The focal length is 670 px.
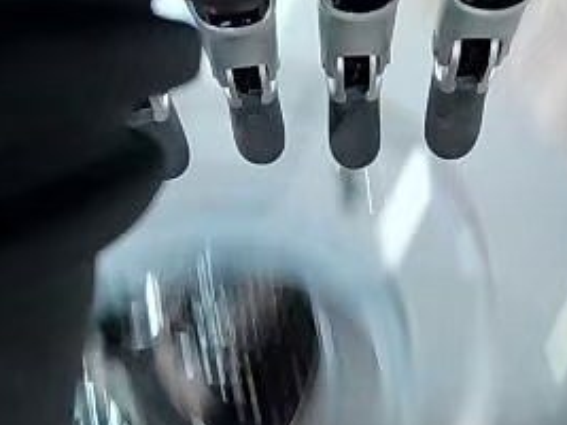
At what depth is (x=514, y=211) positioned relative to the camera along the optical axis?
448 millimetres

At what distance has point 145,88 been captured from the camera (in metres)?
0.07

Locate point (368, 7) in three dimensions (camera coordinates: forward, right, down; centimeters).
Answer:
(12.8, 1.6, -3.9)

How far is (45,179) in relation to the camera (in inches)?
2.49

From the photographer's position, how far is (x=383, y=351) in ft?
1.52

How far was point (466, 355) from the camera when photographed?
483 mm

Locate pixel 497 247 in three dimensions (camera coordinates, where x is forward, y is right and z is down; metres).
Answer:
(0.452, 0.148, 0.024)

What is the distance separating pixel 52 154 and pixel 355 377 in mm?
431

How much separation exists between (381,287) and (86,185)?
38.6cm

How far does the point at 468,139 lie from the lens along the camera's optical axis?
176mm

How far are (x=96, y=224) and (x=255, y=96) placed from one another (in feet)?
0.31

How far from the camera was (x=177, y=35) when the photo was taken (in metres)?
0.07

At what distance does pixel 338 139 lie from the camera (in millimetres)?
180

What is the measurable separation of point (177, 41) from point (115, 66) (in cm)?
1.2

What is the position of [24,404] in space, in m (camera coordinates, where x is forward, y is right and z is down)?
(0.073, -0.028, 0.021)

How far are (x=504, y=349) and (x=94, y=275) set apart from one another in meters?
0.48

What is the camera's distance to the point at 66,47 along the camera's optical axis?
5.8 centimetres
